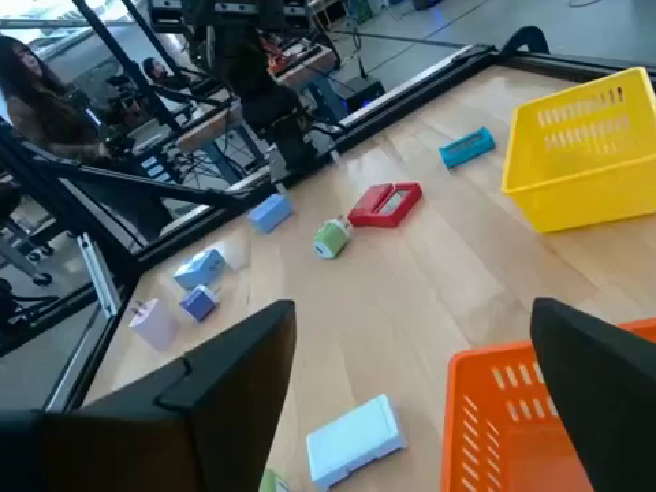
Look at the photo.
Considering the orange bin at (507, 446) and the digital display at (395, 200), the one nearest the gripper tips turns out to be the orange bin.
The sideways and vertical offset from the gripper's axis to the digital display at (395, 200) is 0.9cm to the right and 7.6cm down.
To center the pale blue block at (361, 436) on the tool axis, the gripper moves 2.1cm to the left and 15.4cm down.
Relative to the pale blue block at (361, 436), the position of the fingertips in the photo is higher.
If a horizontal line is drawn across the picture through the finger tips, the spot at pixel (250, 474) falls below it.
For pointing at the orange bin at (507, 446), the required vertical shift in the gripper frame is down.
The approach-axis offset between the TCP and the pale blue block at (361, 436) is 12.0cm.
